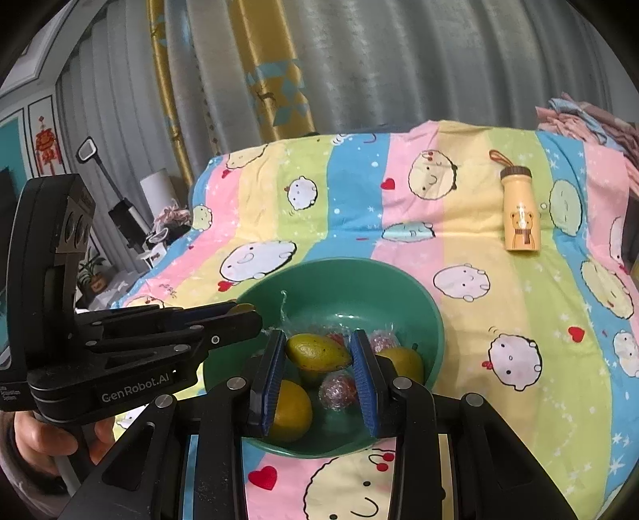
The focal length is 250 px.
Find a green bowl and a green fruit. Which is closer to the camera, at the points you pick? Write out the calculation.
Green bowl: at (354, 293), depth ≈ 27.6 cm
Green fruit: at (314, 353), depth ≈ 10.8 cm
Comparison: 10.8 < 27.6
Closer to the camera: green fruit
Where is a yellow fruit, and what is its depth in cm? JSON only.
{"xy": [294, 412], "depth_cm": 17.4}
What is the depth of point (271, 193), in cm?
55.1
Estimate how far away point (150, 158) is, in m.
1.060
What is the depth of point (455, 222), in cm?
40.2
